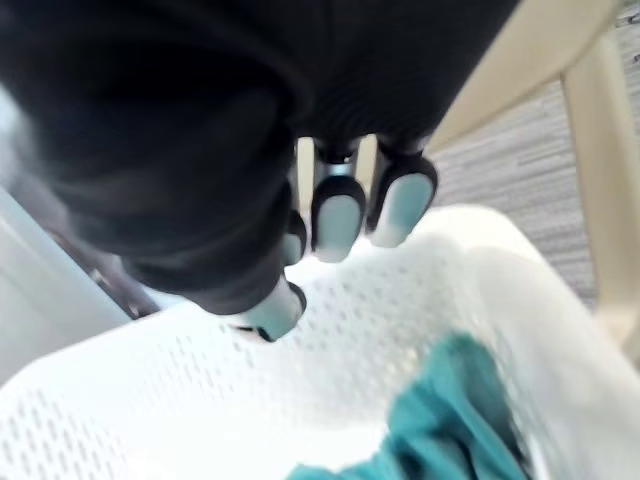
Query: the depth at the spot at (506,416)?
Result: 15.6 centimetres.
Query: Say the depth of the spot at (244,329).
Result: 11.0 centimetres.
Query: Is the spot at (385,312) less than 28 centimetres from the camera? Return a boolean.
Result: True
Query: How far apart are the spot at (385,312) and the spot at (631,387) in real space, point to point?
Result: 11.3 centimetres.
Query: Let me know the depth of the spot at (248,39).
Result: 4.6 centimetres.
